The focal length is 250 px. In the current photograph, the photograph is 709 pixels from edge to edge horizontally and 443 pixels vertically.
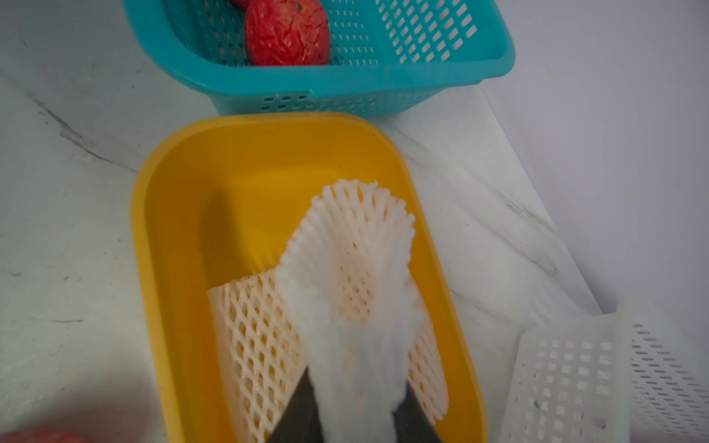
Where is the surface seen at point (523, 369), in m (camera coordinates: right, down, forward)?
(0.180, 0.148, 0.257)

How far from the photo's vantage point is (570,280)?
34.4 cm

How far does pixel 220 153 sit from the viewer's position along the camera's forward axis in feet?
0.503

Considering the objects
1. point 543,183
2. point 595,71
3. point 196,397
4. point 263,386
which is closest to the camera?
point 196,397

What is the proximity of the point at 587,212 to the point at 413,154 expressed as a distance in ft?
0.895

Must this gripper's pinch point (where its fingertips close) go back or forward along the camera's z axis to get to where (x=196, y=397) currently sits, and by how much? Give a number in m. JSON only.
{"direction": "forward", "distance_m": 0.023}

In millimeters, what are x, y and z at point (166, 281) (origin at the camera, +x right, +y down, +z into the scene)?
(-87, 29, 118)

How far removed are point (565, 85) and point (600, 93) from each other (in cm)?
3.7

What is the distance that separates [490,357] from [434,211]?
0.152 meters

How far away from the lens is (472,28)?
22.9 cm

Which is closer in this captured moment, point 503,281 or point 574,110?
point 503,281

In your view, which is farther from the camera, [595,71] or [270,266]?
[595,71]

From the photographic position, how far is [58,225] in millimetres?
149

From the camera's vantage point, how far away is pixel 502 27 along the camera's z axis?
0.213 m

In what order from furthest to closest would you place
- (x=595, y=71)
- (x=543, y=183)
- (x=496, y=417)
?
(x=543, y=183)
(x=595, y=71)
(x=496, y=417)

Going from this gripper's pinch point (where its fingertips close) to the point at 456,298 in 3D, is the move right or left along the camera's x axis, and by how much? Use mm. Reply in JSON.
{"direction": "right", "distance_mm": 110}

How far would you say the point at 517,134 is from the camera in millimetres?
374

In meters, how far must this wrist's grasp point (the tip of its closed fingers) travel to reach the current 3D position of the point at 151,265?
0.095

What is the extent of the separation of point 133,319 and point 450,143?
33.4cm

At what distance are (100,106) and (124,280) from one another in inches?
4.47

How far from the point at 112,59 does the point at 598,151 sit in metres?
0.504

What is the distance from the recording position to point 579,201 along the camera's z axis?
0.346m

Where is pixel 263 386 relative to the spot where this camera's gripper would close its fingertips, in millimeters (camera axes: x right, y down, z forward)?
(-50, 39, 45)

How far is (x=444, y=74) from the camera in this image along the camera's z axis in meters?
0.164

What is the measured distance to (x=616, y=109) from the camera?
28.6 cm

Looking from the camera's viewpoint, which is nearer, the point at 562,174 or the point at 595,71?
the point at 595,71

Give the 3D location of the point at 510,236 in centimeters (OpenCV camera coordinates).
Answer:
(20.4, 2.4, 31.5)
